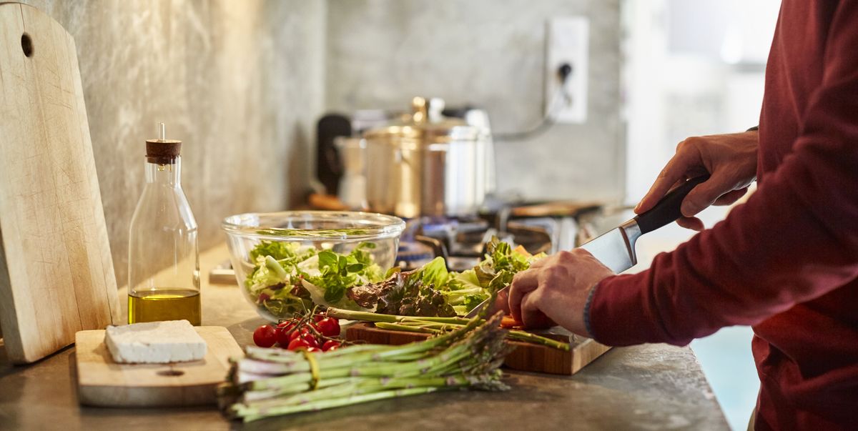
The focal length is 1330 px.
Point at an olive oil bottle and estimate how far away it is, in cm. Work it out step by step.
Location: (162, 243)
Endpoints: (162, 123), (164, 319)
Size in pixels = √((164 − 162)² + (319 − 123)²) = 196 px
True size ≈ 22.3 cm
Distance from the camera = focal length × true size ÷ size in pixels = 1330 × 22.3 ÷ 196 = 151.3 cm
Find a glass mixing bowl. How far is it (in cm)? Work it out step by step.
Location: (300, 242)
Endpoints: (233, 263), (403, 223)
Size in pixels = √((403 − 233)² + (263 − 223)²) = 175 px
True size ≈ 21.3 cm
Distance from the camera = focal length × true size ÷ size in pixels = 1330 × 21.3 ÷ 175 = 161.9 cm
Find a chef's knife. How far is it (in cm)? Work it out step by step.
Location: (630, 234)
Endpoints: (468, 318), (707, 179)
Size in pixels = √((707 − 468)² + (318 − 179)²) = 276 px
True size ≈ 30.7 cm
Distance from the camera = focal length × true size ÷ size in pixels = 1330 × 30.7 ÷ 276 = 147.9 cm
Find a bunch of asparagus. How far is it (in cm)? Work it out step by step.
Location: (362, 372)
Endpoints: (218, 393), (509, 349)
Size in pixels = √((509 − 218)² + (393 − 349)²) = 294 px
True size ≈ 28.2 cm
Distance from the camera = focal length × true size ÷ size in pixels = 1330 × 28.2 ÷ 294 = 127.6 cm
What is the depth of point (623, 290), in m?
1.312
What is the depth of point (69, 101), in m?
1.515
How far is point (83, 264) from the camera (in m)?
1.499
